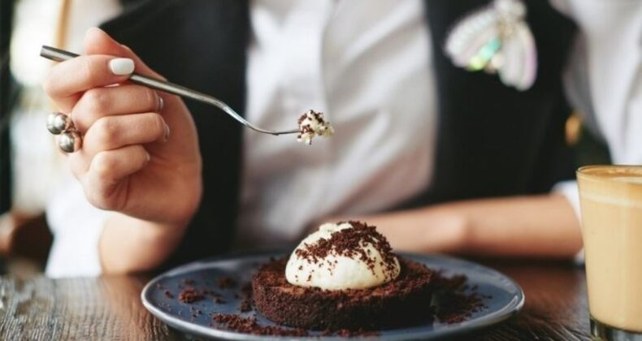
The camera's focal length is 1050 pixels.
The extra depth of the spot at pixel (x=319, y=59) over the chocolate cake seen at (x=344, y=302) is 258 mm.
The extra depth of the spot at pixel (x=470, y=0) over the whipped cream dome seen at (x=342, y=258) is 268 mm.
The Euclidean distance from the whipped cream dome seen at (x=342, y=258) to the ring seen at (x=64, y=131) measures 180 mm.
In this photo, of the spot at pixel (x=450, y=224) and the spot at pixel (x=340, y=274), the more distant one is the spot at pixel (x=450, y=224).
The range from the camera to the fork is 616 mm.
